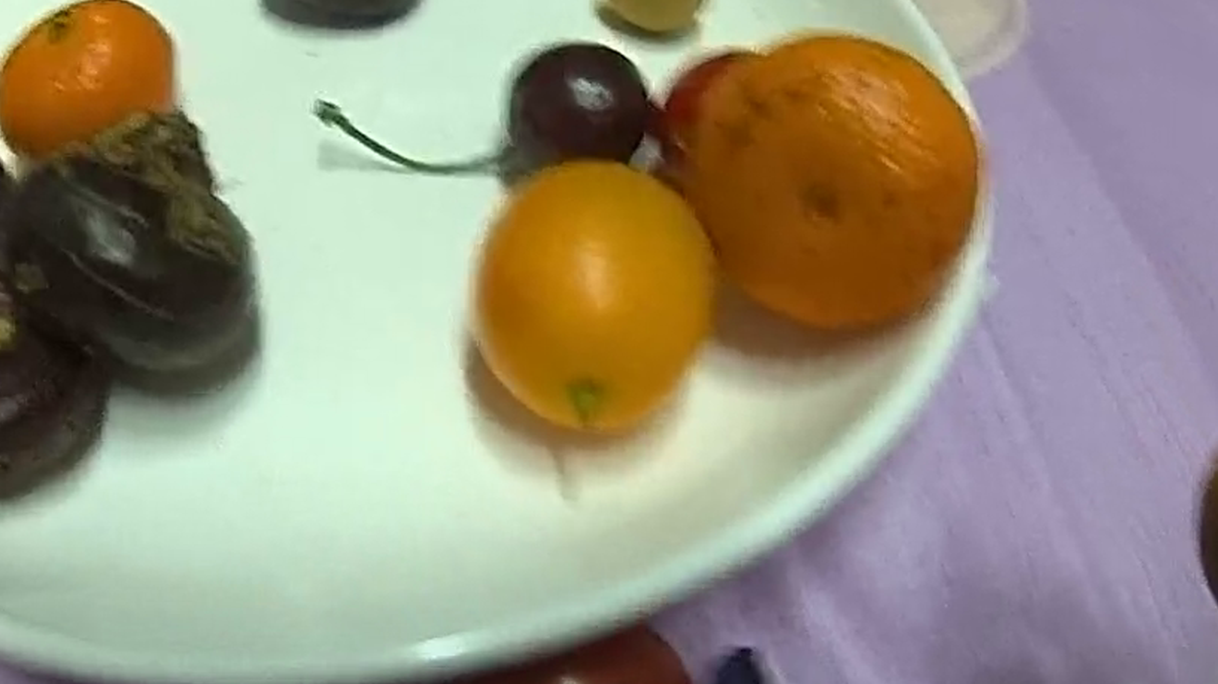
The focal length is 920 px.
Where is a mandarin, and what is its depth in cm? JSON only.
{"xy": [99, 61], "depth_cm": 14.5}
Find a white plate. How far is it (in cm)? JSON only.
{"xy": [340, 519], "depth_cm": 13.2}
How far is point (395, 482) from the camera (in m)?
0.14
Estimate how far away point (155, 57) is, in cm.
15.3
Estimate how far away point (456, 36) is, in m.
0.20
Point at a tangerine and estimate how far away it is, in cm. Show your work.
Position in the image: (597, 270)
Opposite edges: (528, 409), (654, 181)
Apparent size = √((654 − 528)² + (409 − 181)²) = 260 px
Actual size ≈ 3.7 cm
Distance = focal length × actual size / apparent size = 920 × 3.7 / 260 = 13.1 cm
